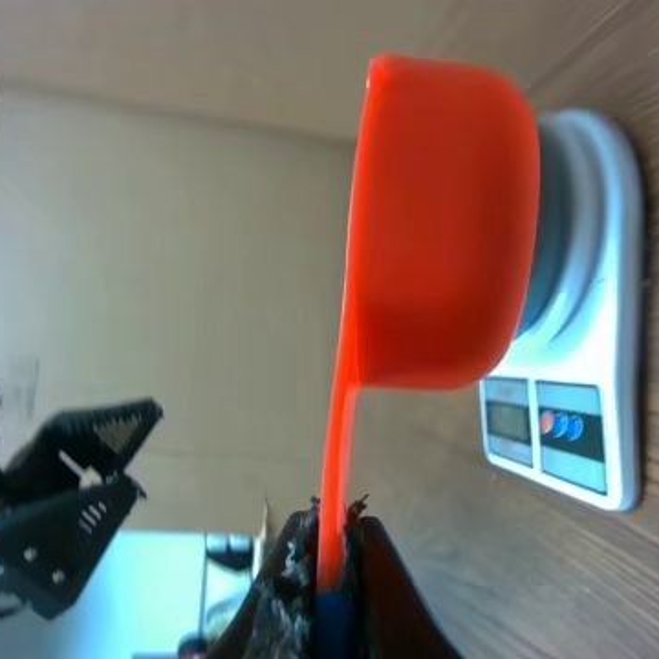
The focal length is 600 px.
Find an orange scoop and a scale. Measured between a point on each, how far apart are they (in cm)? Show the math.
Orange scoop: pixel (442, 226), depth ≈ 9.3 cm
Scale: pixel (561, 390), depth ≈ 32.9 cm
Gap in the image plane ≈ 11.4 cm
Depth gap = 32.9 − 9.3 = 23.6 cm
Total distance = √(gap in the image plane² + depth gap²) = √(11.4² + 23.6²) = 26.2 cm
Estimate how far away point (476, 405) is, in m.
0.487
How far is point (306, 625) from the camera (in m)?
0.061
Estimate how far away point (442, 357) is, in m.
0.101
